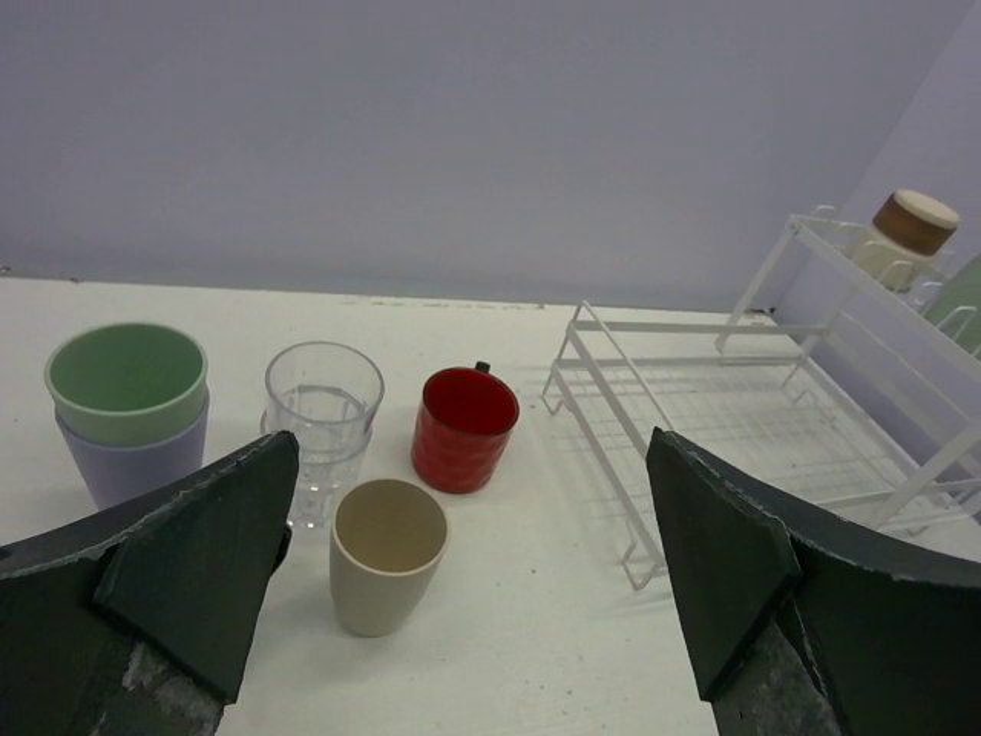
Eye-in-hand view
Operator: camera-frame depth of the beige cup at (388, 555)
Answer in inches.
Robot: That's 17.6in.
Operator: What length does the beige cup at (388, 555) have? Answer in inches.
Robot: About 4.4in.
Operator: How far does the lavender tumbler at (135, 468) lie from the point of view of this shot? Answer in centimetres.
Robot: About 36.5cm from the camera.
